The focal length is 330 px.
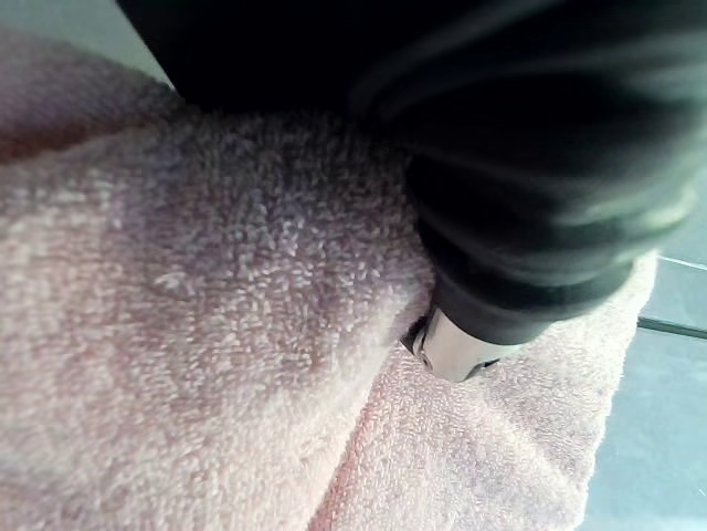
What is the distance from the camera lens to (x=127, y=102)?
88 mm

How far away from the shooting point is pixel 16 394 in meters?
0.081

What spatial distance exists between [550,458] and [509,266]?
8.5 cm

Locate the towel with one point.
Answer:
[199,333]

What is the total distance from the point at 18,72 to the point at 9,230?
44 mm

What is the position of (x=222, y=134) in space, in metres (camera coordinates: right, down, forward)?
(-0.036, -0.037, 0.087)

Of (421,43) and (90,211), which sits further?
(90,211)

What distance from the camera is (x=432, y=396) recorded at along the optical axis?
4.17 inches

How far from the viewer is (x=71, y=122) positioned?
0.087 meters

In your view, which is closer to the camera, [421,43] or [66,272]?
[421,43]

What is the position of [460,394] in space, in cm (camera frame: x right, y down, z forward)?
(3.2, 3.8, 10.8)

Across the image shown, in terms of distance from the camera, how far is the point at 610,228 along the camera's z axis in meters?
0.060

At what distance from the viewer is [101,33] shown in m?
0.142

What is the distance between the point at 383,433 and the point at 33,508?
9.8cm

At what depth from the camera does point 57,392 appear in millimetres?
85

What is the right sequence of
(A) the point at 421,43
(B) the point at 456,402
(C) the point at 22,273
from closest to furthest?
(A) the point at 421,43 < (C) the point at 22,273 < (B) the point at 456,402

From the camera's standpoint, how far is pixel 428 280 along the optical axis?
0.244 ft

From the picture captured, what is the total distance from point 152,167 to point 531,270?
9.4 cm
